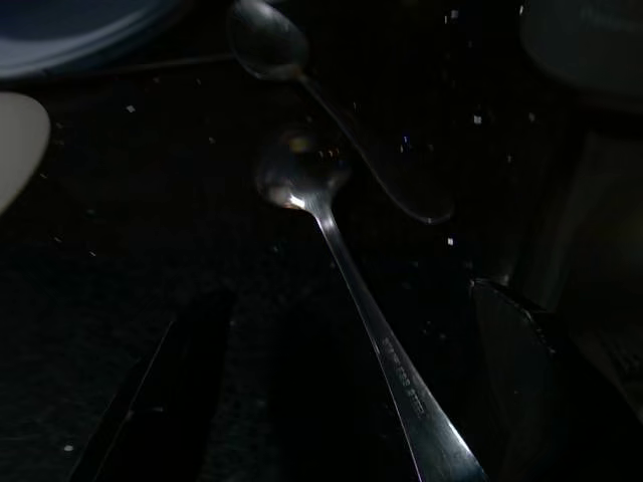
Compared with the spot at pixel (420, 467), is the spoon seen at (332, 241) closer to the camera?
No.
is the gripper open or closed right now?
it's open
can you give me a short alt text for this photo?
two metal spoons on a dark speckled surface
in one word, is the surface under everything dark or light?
dark
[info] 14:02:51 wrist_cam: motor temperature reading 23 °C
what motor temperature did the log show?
the log showed a motor temperature of 23 °C.
